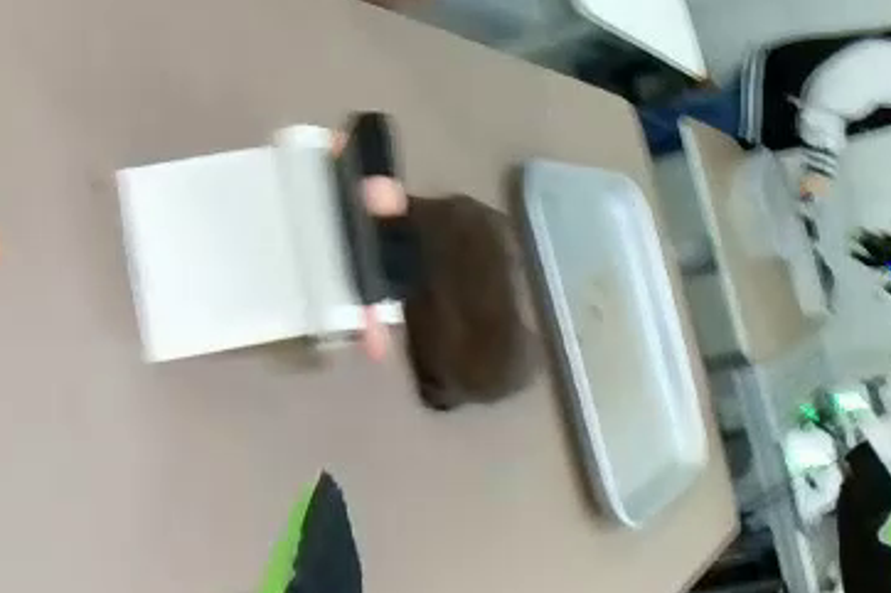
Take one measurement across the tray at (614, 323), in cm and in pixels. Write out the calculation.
Real size ≈ 36.6 cm
Edge pixels: (573, 166), (663, 509)
Apparent size = √((663 - 573)² + (509 - 166)²) = 355 px
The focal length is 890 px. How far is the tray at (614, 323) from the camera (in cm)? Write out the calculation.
Distance from the camera = focal length · real size / apparent size = 890 · 36.6 / 355 = 91.8 cm
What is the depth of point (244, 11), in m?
0.572
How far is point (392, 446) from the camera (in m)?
0.574
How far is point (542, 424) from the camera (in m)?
0.756
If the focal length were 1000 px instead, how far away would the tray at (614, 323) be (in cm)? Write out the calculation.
Distance from the camera = focal length · real size / apparent size = 1000 · 36.6 / 355 = 103.1 cm
